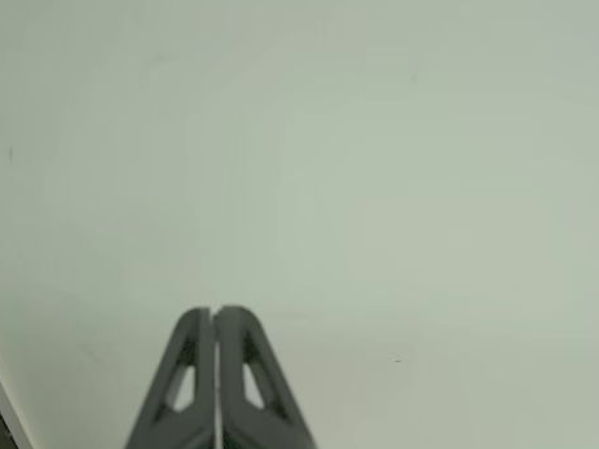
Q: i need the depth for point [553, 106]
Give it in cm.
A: Approx. 64.6 centimeters.
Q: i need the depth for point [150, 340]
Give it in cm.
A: Approx. 77.9 centimeters.
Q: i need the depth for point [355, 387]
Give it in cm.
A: Approx. 82.5 centimeters.
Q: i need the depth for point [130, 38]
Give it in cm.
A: Approx. 59.2 centimeters.
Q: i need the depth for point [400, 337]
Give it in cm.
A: Approx. 78.4 centimeters.
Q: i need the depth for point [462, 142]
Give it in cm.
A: Approx. 66.2 centimeters.
